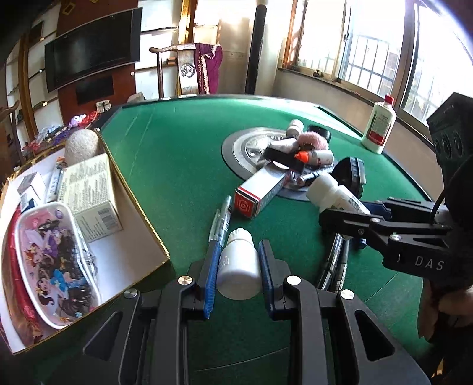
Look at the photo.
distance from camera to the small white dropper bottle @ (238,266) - 9.2 centimeters
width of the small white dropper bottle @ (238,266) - 2.3 centimeters
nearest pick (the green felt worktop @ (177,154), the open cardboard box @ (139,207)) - the open cardboard box
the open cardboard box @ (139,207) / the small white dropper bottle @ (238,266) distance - 10.2 centimeters
